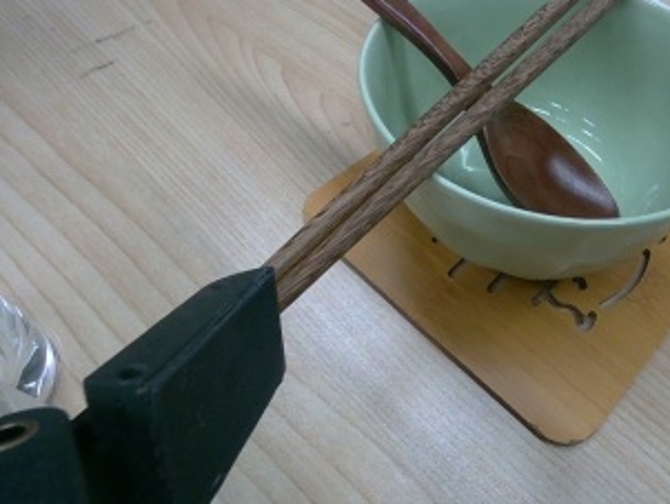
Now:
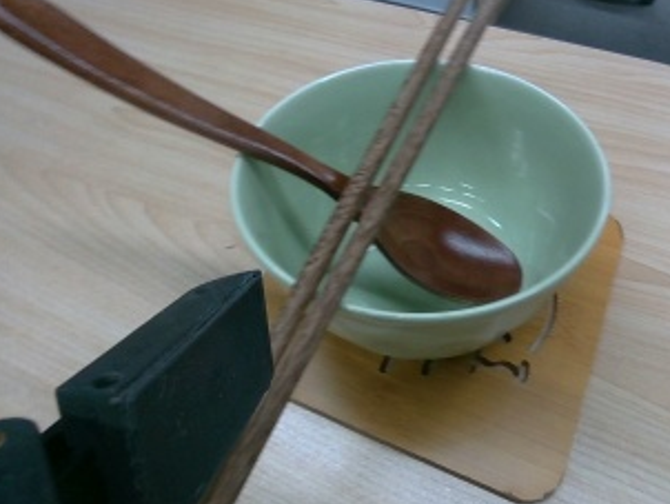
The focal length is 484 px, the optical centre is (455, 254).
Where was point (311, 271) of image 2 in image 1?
[415, 134]
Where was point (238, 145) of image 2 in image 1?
[381, 9]
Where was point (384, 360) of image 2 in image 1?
[455, 265]
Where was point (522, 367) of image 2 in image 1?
[588, 317]
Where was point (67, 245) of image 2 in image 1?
[211, 84]
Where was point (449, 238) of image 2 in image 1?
[554, 168]
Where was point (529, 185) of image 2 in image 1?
[656, 137]
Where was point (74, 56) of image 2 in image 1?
out of view
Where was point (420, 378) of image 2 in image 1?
[484, 294]
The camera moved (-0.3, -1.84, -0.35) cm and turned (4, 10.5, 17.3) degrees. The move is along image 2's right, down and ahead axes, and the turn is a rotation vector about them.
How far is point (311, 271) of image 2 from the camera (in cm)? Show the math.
In image 1: (415, 134)
Lens distortion: small
Without the rotation = (415, 134) rotated by (-4, -10.5, -17.3) degrees = (296, 196)
Shift in y = 196 − 271 = -75 px
Pixels from centre = 196 − 254 = -58 px
Depth = (focal length × move down − pixels from centre × move ahead) / shift = (484 × (-1.84) − (-58) × (-0.35)) / (-75) = (-890.56 − 20.3) / (-75) = -910.86 / (-75) = 12.1 cm
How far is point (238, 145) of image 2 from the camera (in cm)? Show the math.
In image 1: (381, 9)
Lens distortion: small
Without the rotation = (381, 9) rotated by (-4, -10.5, -17.3) degrees = (224, 84)
Shift in y = 84 − 145 = -61 px
Pixels from centre = 84 − 254 = -170 px
Depth = (focal length × move down − pixels from centre × move ahead) / shift = (484 × (-1.84) − (-170) × (-0.35)) / (-61) = (-890.56 − 59.5) / (-61) = -950.06 / (-61) = 15.6 cm
